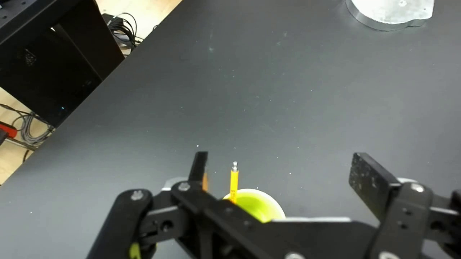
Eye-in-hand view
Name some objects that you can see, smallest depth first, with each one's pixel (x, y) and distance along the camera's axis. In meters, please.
- yellow pen: [234, 187], 0.286 m
- green cup: [258, 203], 0.299 m
- red tool handle: [12, 131], 0.467 m
- black cable bundle: [117, 29], 1.276 m

